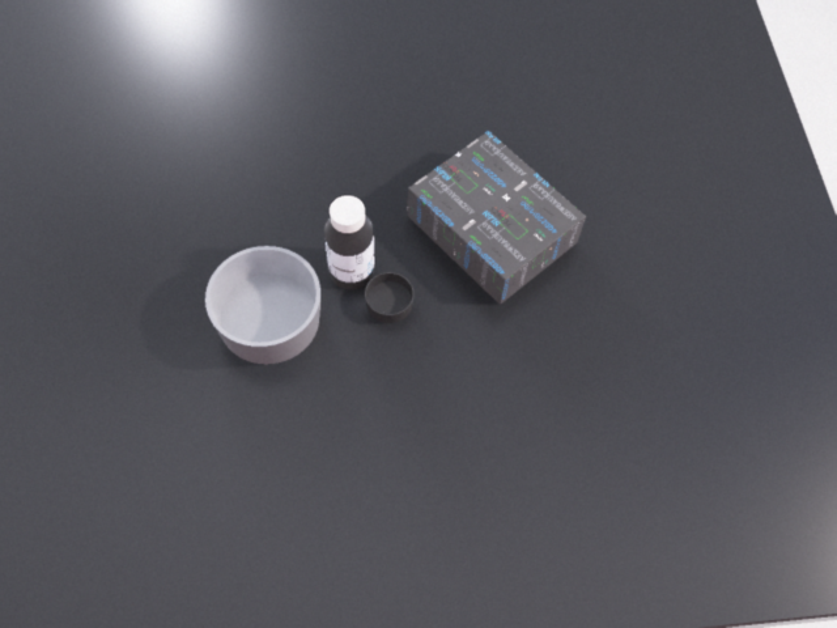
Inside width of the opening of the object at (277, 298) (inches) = 3.8
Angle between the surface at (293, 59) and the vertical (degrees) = 90
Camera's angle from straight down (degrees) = 28
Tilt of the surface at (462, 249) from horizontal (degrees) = 89
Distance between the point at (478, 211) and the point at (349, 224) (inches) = 5.5
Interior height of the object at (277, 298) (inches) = 1.5
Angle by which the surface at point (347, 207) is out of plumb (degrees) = 90
